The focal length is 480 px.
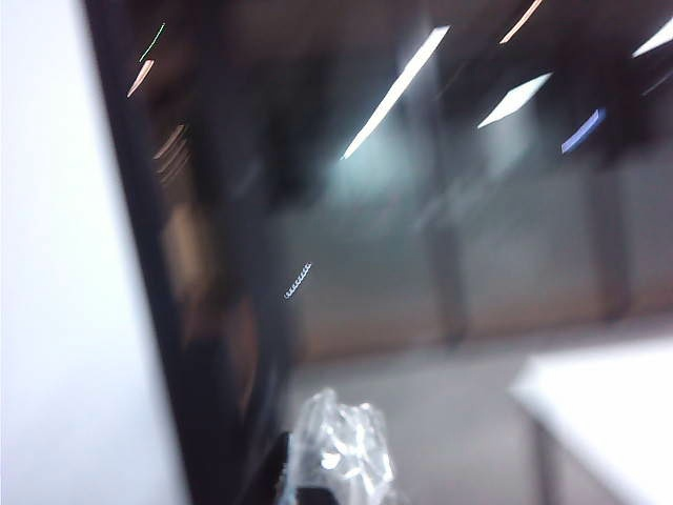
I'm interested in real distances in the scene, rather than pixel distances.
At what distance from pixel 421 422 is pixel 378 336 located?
0.712m

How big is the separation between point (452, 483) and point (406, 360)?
1113 mm

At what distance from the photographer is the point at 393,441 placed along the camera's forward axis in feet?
6.805

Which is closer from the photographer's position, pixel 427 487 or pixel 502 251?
pixel 427 487

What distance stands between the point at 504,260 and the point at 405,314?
2.191 ft

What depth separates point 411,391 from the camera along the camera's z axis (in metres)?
2.476

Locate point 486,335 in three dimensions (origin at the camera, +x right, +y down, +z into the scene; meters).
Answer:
(0.869, 0.508, 2.896)

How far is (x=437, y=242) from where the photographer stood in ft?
9.142

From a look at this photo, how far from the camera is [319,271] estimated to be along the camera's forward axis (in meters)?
2.728

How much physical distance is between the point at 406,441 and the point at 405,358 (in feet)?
2.818

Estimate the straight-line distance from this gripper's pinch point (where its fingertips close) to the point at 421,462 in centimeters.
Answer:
201.1

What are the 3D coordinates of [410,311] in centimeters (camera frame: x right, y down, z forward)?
(40.3, 36.0, 282.4)

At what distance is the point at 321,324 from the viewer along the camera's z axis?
9.118 ft

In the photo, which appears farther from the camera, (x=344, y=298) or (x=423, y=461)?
(x=344, y=298)

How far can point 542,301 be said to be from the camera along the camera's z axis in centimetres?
289.0

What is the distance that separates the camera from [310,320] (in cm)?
276.9

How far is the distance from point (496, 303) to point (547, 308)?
1.024ft

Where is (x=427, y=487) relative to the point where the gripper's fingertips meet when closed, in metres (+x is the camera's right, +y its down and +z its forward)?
(0.320, 0.829, 1.665)

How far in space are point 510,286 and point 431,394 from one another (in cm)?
87.3

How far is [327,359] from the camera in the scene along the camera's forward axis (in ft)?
9.234

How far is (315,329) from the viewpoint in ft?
9.122

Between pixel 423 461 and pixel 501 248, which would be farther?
pixel 501 248

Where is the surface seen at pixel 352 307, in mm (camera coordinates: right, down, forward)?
(60, 331, 2782)
